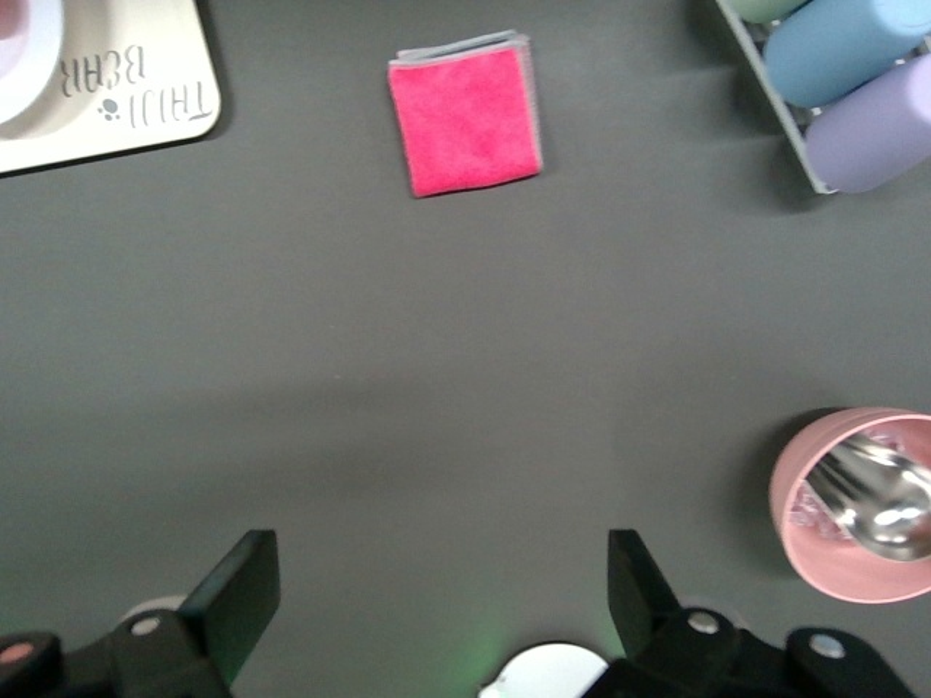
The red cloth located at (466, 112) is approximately 124 millimeters in width.
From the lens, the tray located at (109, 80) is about 511 millimeters away.
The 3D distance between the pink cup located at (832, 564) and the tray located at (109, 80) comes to 839 millimeters.
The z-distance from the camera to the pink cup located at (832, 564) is 564 millimeters.
